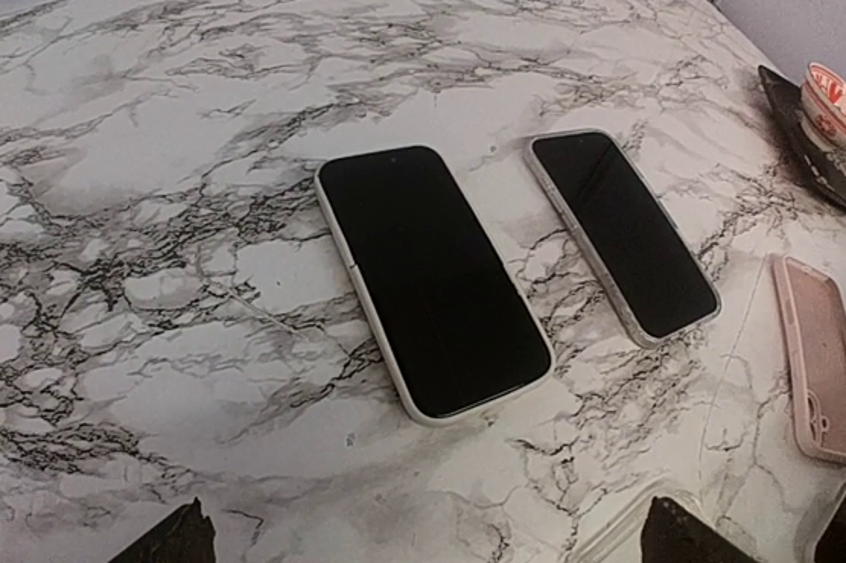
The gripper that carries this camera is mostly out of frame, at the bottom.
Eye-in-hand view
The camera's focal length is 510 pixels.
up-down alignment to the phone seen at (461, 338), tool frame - 0.036 m down
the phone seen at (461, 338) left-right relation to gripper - right
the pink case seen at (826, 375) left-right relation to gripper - right
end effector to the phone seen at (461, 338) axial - 0.135 m
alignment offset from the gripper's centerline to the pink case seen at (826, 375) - 0.278 m to the right / 0.091 m down
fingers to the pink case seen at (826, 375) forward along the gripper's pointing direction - 0.158 m
